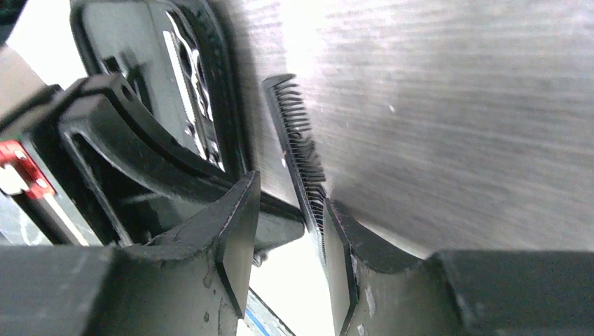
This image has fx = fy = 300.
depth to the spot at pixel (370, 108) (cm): 11
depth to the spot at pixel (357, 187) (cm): 13
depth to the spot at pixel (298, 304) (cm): 24
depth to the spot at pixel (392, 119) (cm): 10
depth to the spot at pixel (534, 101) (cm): 7
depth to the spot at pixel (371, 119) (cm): 11
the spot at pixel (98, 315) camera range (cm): 3
